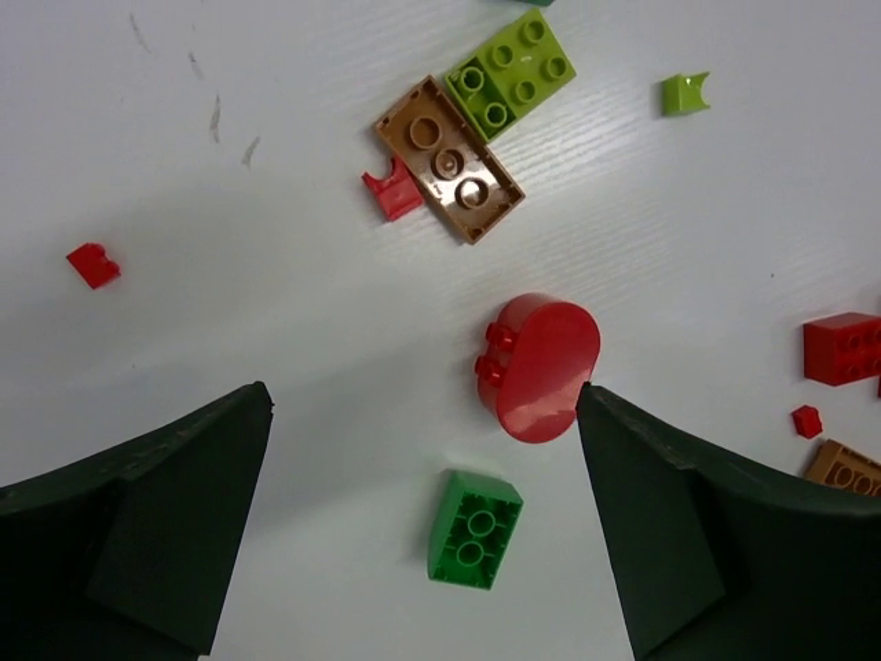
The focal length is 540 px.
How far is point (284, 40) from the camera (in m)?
0.212
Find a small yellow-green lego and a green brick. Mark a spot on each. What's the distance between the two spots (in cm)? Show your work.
Small yellow-green lego: pixel (683, 99), depth ≈ 24.0 cm
Green brick: pixel (482, 506), depth ≈ 24.8 cm
Offset across the image ≈ 20.5 cm
Depth offset = 24.8 − 24.0 = 0.8 cm
Distance = √(offset across the image² + depth offset²) = √(20.5² + 0.8²) = 20.5 cm
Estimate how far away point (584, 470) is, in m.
0.279
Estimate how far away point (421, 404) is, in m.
0.253
